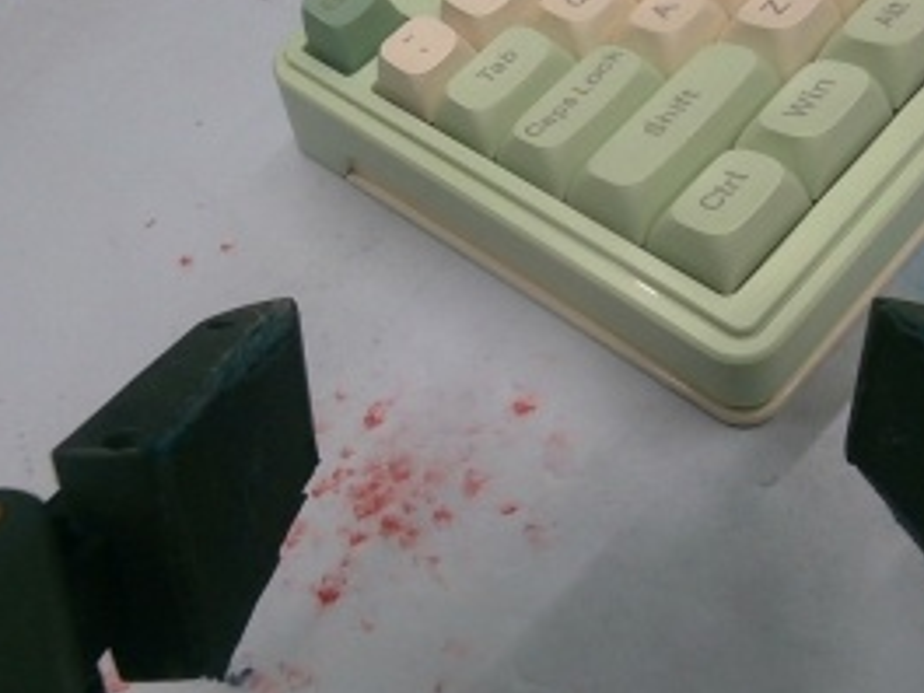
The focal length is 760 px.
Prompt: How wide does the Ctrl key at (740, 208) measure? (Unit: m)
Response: About 0.023 m.

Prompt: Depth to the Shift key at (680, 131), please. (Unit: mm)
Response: 130 mm from the camera.

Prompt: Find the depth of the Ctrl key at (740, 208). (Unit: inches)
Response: I'd say 4.7 in.

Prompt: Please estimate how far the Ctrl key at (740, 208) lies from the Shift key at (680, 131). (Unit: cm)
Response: 2.0 cm or so.

